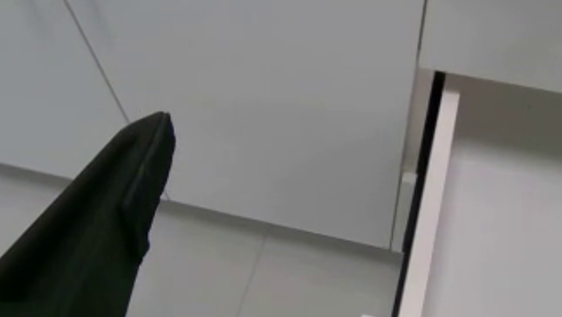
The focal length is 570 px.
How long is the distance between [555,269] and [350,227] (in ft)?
1.12

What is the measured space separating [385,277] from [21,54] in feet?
2.14

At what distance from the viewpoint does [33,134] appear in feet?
3.13

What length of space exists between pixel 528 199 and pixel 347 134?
235 millimetres

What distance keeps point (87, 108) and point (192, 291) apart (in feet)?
1.19

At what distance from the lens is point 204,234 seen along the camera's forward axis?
106.9 centimetres

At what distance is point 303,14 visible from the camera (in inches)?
22.26

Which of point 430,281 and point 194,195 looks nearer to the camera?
point 430,281

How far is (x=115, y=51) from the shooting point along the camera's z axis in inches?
27.89

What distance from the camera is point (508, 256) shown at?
2.066 feet

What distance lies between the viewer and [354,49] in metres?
0.58

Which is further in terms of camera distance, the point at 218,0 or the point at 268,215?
the point at 268,215

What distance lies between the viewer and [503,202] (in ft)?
2.19

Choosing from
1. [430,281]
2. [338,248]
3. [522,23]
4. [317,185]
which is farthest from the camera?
[338,248]

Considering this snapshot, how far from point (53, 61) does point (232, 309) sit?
484mm

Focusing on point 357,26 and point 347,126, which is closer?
point 357,26

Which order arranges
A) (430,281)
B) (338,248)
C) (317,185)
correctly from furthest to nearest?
(338,248) → (317,185) → (430,281)

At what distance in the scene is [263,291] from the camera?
1.00m

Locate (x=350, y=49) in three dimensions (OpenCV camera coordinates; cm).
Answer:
(7.2, -11.1, 58.5)

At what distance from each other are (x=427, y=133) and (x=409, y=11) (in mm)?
175

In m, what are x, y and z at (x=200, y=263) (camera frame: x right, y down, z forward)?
(-0.138, 0.186, 1.038)

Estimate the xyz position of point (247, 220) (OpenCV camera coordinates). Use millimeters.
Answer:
(-58, 114, 1075)

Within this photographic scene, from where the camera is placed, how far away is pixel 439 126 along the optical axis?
1.888ft
